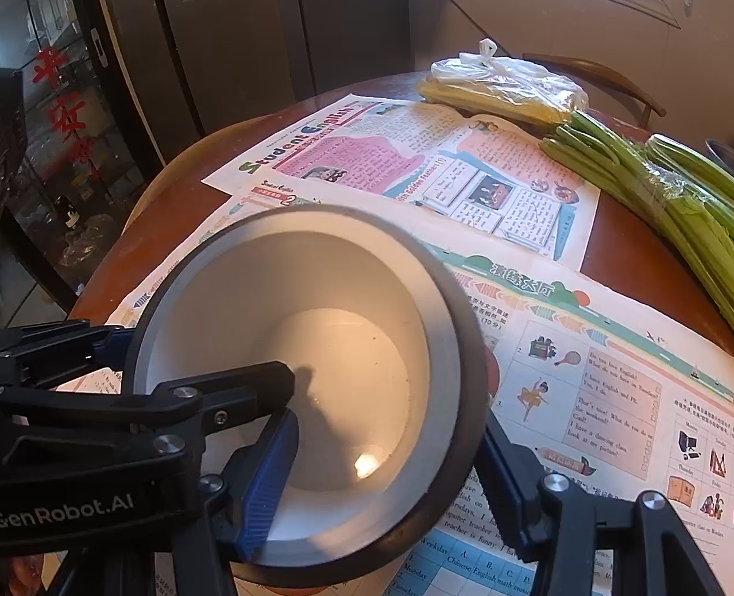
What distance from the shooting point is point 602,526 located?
5.4cm

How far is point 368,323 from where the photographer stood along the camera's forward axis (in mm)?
139

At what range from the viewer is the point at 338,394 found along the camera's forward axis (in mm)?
132

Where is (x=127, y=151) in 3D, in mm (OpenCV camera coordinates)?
(-1195, -748, 1352)

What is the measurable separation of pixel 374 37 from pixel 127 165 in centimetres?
131.9

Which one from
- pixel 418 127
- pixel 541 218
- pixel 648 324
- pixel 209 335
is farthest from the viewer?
pixel 418 127

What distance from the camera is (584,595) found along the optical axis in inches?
1.41

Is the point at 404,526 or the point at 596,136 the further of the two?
the point at 596,136

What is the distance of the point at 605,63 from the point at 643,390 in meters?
1.176

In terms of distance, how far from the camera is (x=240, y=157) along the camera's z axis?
384mm

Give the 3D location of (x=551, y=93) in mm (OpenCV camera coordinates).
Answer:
(229, -267, 351)

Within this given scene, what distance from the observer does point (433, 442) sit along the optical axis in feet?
0.269

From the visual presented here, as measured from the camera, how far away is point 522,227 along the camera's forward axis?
26.2cm

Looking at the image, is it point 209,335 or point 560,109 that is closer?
point 209,335

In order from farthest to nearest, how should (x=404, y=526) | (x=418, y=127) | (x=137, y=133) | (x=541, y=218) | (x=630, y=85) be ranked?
(x=137, y=133) → (x=630, y=85) → (x=418, y=127) → (x=541, y=218) → (x=404, y=526)

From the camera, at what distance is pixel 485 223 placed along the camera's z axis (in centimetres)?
26.7

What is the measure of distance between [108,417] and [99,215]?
153.7 cm

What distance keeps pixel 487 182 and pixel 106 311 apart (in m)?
0.368

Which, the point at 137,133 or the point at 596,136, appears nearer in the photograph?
the point at 596,136

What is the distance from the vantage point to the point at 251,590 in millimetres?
124

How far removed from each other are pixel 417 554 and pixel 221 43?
3.499 feet

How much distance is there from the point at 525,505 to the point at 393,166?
12.27 inches

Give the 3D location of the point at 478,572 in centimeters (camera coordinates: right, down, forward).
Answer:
(5.1, 12.8, 12.2)
